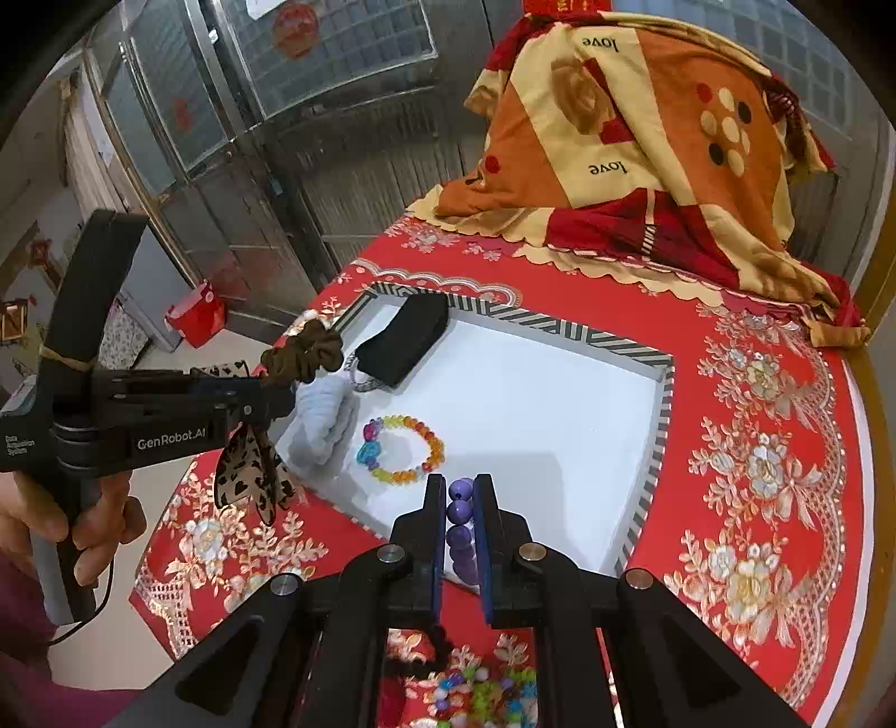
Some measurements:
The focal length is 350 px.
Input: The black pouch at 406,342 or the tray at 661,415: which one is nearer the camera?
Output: tray
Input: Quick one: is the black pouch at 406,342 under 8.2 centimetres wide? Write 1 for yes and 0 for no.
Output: 1
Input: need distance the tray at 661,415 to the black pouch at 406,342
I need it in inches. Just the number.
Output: 9.2
